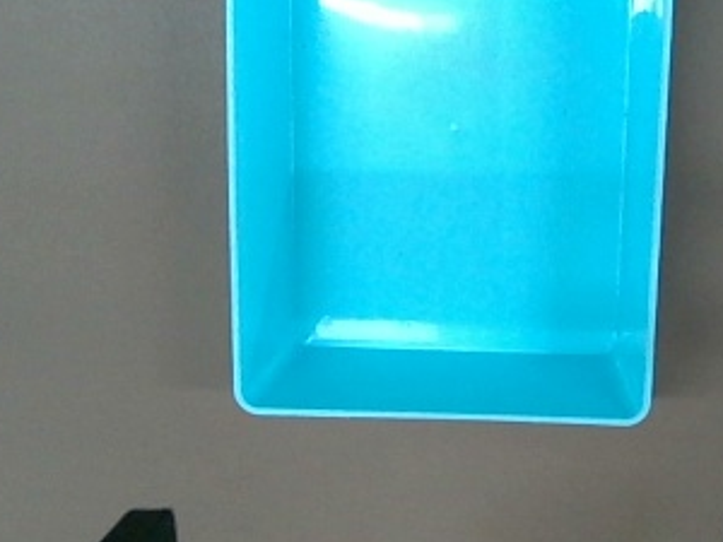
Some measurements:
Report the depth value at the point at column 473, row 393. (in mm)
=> about 574 millimeters
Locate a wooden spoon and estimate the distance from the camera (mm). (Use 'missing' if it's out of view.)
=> missing
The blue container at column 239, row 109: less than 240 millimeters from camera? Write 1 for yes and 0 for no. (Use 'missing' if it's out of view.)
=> 0
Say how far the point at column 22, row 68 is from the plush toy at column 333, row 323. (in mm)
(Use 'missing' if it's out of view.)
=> missing
